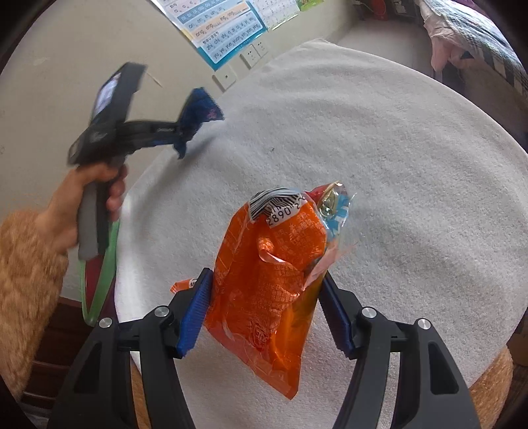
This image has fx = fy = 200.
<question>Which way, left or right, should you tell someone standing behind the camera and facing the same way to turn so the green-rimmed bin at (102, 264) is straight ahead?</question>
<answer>left</answer>
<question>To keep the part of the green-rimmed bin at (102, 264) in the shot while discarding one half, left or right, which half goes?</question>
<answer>right</answer>
